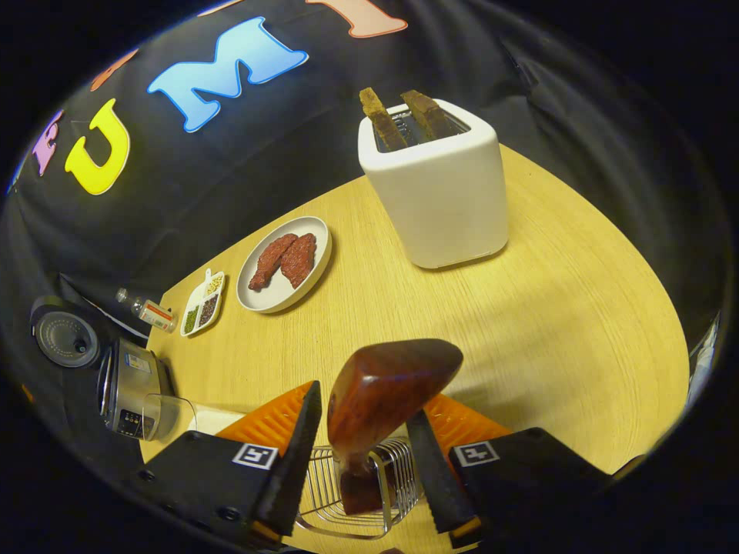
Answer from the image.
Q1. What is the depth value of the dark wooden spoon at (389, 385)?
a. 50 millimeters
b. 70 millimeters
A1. b

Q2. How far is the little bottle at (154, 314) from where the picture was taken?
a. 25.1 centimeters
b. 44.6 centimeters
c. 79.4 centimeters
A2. b

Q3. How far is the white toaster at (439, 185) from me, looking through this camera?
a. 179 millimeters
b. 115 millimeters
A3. a

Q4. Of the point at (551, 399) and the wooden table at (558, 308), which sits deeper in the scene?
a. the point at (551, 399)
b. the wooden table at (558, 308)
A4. b

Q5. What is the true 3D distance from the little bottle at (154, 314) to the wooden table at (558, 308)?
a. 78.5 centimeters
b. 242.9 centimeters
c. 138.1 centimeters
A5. a

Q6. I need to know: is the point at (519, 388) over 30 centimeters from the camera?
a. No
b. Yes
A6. a

